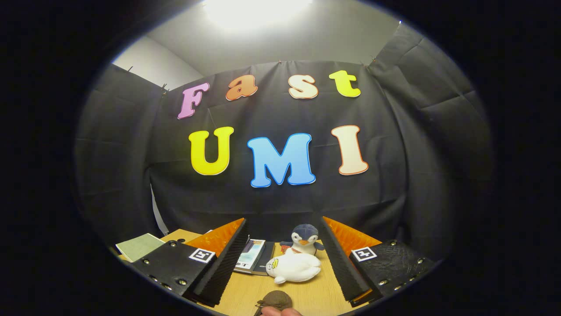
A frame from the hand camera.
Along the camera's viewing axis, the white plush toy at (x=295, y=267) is 32.4 cm out.
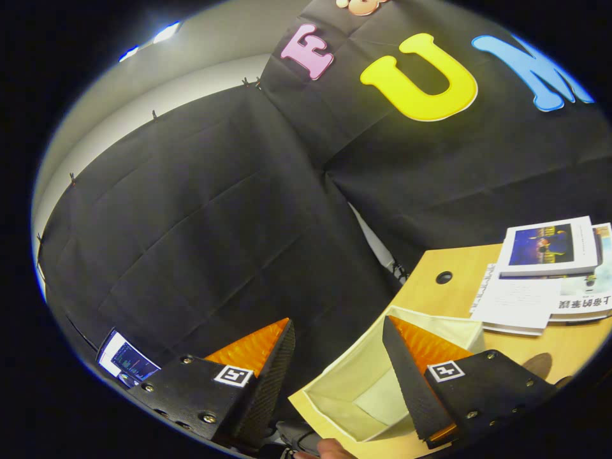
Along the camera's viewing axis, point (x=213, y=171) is 81.4 cm out.
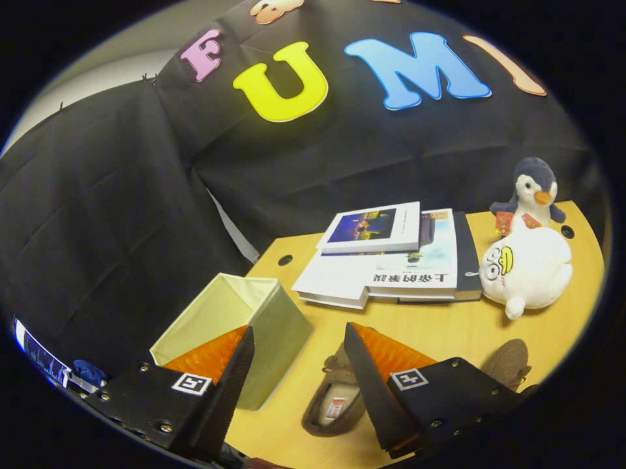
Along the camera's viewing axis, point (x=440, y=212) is 45.0 cm out.
